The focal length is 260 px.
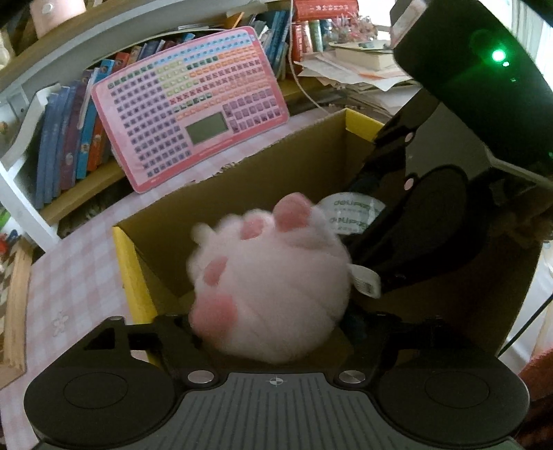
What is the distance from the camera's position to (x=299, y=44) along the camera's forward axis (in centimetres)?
46.5

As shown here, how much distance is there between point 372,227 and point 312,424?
4.17 inches

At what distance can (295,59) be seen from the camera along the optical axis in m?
0.481

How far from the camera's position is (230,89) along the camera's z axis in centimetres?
39.9

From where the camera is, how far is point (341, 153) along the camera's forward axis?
0.257m

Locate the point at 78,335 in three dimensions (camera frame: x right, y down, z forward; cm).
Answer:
(-25.1, 12.2, 23.8)

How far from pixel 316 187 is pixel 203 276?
0.185 meters

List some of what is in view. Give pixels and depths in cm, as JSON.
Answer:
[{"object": "tablecloth", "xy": [76, 277], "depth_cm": 29.8}, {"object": "paw plush", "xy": [272, 277], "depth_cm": 10.1}]

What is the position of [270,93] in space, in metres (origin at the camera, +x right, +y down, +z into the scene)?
(-0.014, -0.272, 0.433)

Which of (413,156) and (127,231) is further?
(127,231)

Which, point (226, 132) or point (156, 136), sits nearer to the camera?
point (156, 136)

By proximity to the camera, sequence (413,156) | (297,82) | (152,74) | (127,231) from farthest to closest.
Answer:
1. (297,82)
2. (152,74)
3. (127,231)
4. (413,156)

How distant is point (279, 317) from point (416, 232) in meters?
0.067

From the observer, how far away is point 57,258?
1.089 feet

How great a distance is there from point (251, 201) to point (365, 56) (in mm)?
405

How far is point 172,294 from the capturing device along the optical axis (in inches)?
9.30

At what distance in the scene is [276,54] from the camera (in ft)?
1.495

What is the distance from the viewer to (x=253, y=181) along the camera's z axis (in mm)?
218
